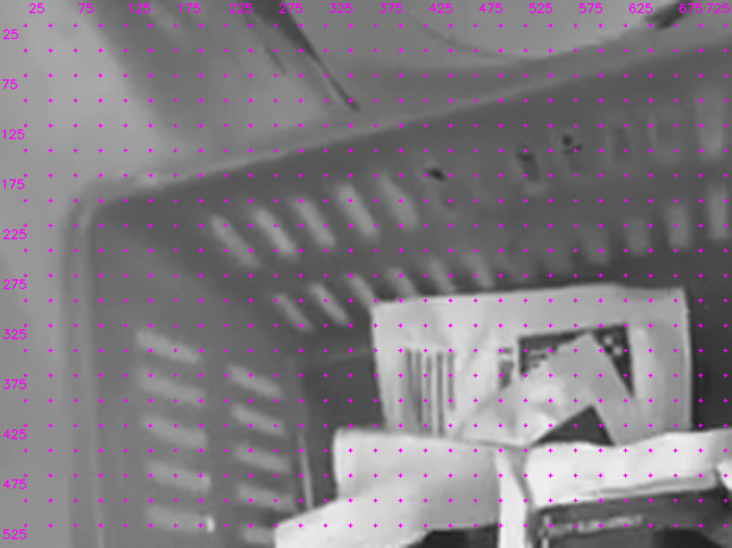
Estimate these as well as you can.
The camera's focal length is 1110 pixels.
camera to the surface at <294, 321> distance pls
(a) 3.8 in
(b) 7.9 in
b
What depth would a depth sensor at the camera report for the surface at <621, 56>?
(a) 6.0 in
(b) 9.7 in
a
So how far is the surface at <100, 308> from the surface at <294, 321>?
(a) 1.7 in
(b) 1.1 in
a
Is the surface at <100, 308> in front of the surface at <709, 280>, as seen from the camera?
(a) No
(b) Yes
b
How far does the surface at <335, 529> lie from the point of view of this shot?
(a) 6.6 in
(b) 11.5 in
a
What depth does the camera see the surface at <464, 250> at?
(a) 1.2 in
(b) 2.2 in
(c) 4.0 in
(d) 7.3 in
d
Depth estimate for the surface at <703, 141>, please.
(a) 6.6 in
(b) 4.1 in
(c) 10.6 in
a
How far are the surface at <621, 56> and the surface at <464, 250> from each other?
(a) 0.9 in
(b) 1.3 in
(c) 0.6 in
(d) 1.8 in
d
